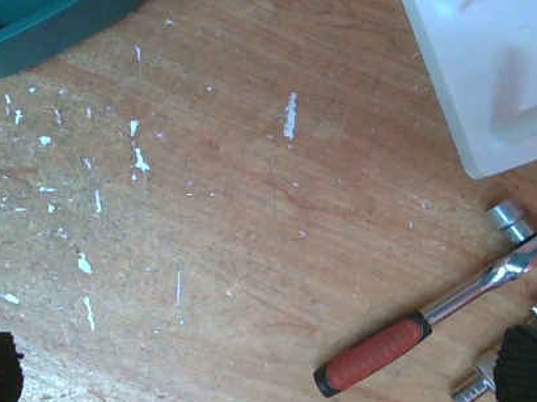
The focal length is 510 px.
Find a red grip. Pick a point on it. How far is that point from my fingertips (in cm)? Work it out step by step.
Where the fingertips would meet: at (257, 351), depth: about 9.6 cm
Red grip: at (363, 360), depth: about 26.3 cm
Ahead = object depth - fingertip depth = 26.3 - 9.6 = 16.7 cm
Right of the fingertips: about 5.7 cm
Down from the fingertips: about 6.3 cm
Straight-line distance = sqrt(ahead^2 + right^2 + down^2) = sqrt(16.7^2 + 5.7^2 + 6.3^2) = 18.7 cm
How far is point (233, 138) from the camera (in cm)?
29.3
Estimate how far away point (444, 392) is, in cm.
28.0
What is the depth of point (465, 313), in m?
0.284
